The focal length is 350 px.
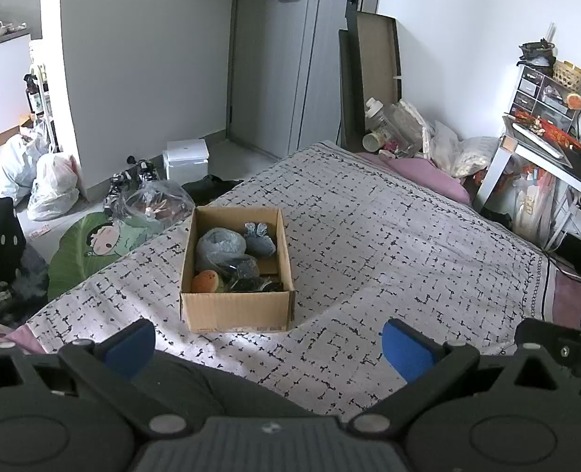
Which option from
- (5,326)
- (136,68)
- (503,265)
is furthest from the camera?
(136,68)

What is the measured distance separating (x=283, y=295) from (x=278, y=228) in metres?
0.179

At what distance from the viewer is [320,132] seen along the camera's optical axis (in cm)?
162.8

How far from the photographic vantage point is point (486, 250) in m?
0.721

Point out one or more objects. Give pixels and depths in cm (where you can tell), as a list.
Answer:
- pink pillow [428,173]: 96.2 cm
- desk [578,169]
- orange plush [206,282]: 51.8 cm
- brown cardboard box [235,313]: 47.5 cm
- patterned bedspread [391,255]: 68.6 cm
- green cartoon cushion [91,245]: 121.3 cm

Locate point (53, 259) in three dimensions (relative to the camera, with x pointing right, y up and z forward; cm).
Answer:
(-91.8, -9.0, 112.5)

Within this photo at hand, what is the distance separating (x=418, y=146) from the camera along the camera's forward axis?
106.7 centimetres

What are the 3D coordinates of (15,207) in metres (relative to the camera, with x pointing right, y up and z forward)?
(-1.311, 0.141, 1.282)

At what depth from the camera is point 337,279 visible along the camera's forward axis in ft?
2.044

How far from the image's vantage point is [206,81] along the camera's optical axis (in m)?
1.668

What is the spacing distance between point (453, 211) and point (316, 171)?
37.1cm

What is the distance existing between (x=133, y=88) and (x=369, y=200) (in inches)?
46.14

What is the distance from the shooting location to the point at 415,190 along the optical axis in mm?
874

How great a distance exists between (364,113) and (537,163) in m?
0.571

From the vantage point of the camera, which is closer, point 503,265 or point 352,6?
point 503,265

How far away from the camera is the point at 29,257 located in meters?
1.090

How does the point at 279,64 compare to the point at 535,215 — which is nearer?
the point at 535,215

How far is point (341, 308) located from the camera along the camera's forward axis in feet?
1.852
